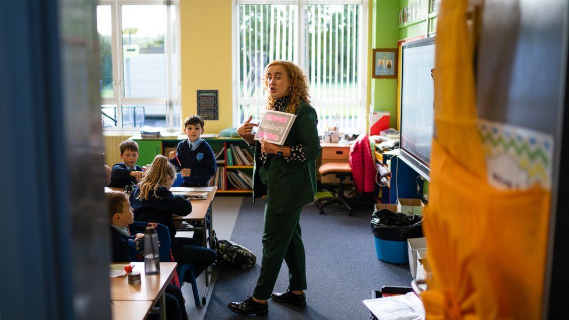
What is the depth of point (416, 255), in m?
4.219
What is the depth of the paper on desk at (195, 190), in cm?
457.8
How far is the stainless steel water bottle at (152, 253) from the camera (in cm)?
264.6
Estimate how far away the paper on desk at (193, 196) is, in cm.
431.6
